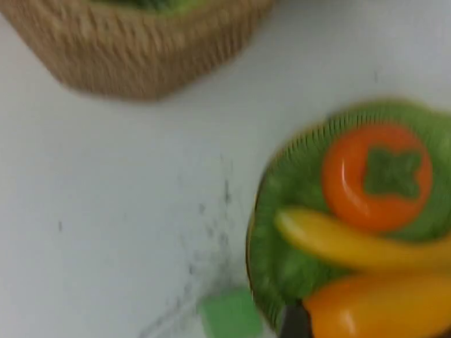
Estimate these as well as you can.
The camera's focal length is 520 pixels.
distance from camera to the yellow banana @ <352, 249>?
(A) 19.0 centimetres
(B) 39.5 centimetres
B

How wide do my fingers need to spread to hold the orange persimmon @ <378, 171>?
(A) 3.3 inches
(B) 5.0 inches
A

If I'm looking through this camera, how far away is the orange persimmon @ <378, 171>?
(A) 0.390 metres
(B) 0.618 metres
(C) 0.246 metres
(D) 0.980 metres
A

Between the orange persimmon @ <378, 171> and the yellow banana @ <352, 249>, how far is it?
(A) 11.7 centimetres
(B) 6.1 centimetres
B

